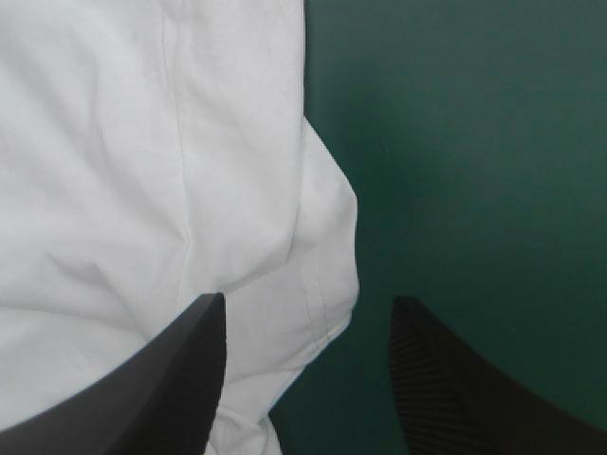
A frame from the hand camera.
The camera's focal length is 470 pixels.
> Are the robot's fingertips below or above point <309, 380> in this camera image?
In the camera image, the robot's fingertips are above point <309, 380>.
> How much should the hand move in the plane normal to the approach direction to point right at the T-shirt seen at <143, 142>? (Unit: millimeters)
The gripper should go 74 mm left and 25 mm up.
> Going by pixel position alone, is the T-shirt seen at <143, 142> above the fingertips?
Yes.
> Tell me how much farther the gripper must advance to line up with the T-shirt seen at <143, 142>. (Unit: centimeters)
Still 10.6 cm.
